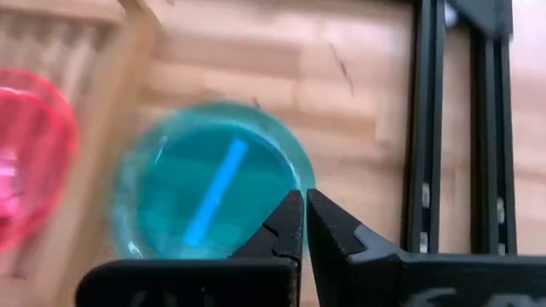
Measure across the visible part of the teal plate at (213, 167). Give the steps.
True size ≈ 16.8 cm
Edges: (116, 251), (279, 122)
Size in the image = √((279 - 116)² + (251 - 122)²) = 208 px
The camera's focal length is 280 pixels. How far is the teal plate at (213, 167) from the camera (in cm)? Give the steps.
Depth = focal length × true size / size in the image = 280 × 16.8 / 208 = 22.6 cm
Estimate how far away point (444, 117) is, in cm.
24.0
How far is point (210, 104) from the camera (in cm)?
24.7
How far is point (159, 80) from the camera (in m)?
0.253
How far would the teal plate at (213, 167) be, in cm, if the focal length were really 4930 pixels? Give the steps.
Depth = focal length × true size / size in the image = 4930 × 16.8 / 208 = 398.2 cm
